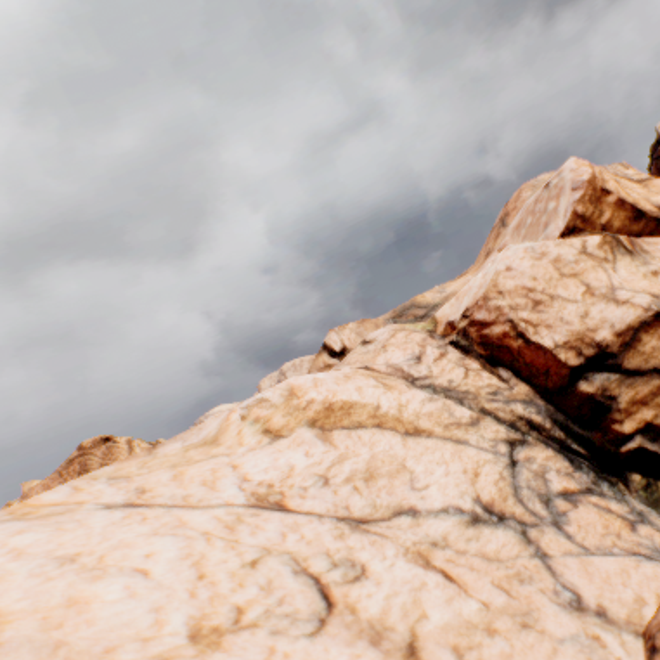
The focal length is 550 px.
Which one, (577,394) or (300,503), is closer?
(300,503)

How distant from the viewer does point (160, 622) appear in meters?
7.11

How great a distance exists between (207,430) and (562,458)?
898cm

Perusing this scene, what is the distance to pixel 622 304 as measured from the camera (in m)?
14.0

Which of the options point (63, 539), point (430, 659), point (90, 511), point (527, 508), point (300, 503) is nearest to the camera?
point (430, 659)

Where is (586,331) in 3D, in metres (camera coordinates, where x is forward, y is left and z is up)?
(14.14, -6.98, -0.05)

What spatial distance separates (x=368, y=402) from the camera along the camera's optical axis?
45.4 ft

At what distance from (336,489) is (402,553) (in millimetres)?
2175

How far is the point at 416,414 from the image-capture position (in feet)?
45.5

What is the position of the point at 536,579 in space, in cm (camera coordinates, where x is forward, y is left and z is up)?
(935, -371, -449)

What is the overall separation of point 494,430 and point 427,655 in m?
7.67

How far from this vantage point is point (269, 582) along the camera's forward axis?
27.1 feet

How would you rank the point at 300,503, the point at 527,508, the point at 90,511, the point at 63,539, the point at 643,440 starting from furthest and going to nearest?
the point at 643,440, the point at 527,508, the point at 300,503, the point at 90,511, the point at 63,539

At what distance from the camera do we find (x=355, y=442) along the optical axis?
1293 centimetres

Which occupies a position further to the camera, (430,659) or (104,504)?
(104,504)

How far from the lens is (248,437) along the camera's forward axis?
13.2 m

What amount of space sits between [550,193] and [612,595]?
49.6 ft

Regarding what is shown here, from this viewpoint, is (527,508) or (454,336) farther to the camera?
(454,336)

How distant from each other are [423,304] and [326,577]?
57.5 feet

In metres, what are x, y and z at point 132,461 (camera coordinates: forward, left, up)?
(12.36, 4.03, -2.80)

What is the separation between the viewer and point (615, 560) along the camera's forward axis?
33.1 ft

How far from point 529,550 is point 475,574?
1.72m

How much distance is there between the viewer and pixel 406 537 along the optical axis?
1020 cm
